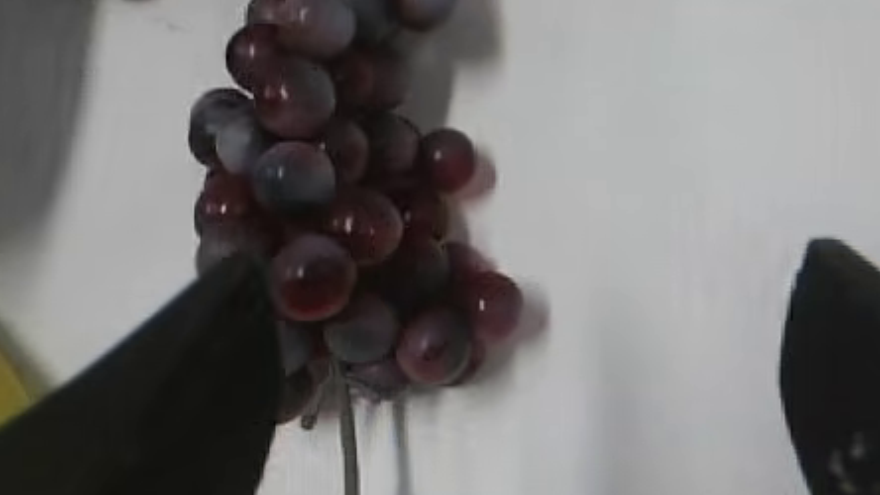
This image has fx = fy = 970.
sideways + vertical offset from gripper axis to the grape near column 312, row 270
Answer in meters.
You'd move 0.048 meters to the left and 0.046 meters down.
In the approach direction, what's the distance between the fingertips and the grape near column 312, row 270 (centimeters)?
It's 8.6 centimeters.
